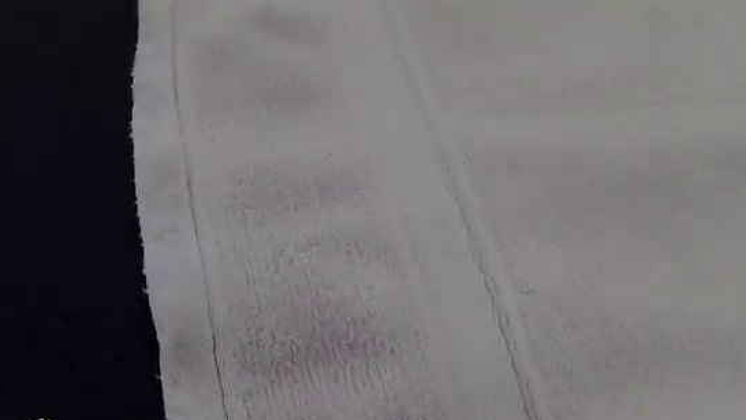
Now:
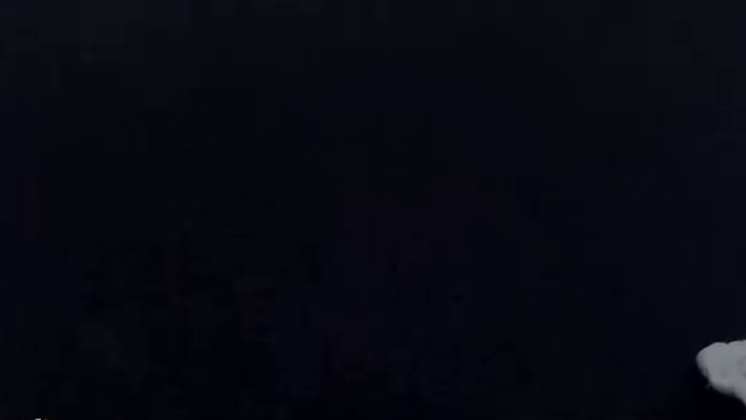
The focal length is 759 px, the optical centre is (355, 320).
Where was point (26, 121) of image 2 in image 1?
out of view
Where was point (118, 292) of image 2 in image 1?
out of view
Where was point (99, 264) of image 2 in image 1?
out of view
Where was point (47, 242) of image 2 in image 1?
out of view
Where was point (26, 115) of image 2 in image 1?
out of view
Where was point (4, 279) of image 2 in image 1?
out of view
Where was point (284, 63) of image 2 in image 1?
out of view
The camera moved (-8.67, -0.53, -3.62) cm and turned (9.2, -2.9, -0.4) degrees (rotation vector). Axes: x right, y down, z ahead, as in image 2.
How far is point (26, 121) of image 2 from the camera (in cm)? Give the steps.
Match in image 1: out of view, so can't triangulate
Depth by eye ≈ 27.1 cm
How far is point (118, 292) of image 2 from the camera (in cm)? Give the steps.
Match in image 1: out of view, so can't triangulate
Depth by eye ≈ 22.7 cm
